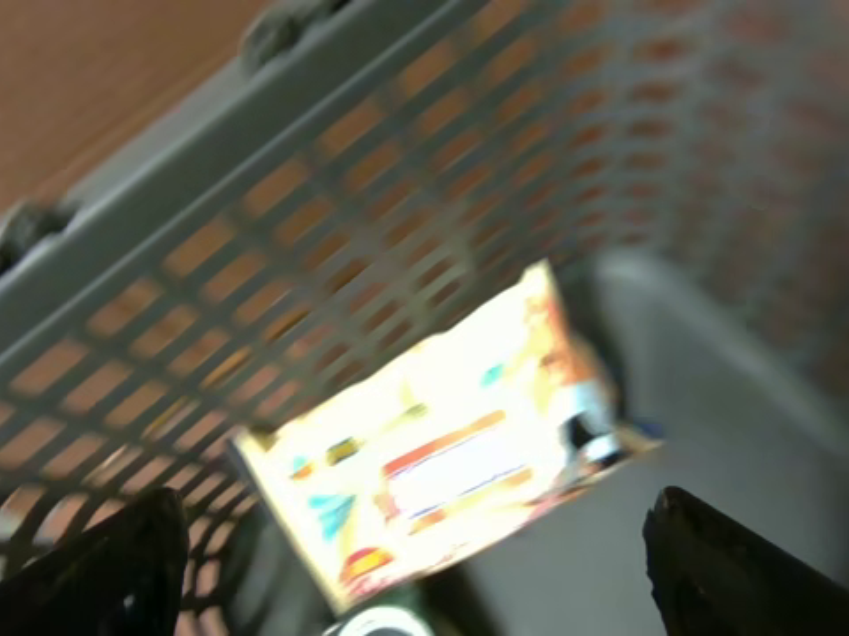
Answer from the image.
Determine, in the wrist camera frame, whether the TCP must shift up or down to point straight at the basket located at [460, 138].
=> Move up in the image.
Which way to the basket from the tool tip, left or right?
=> right
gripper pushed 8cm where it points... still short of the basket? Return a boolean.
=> true
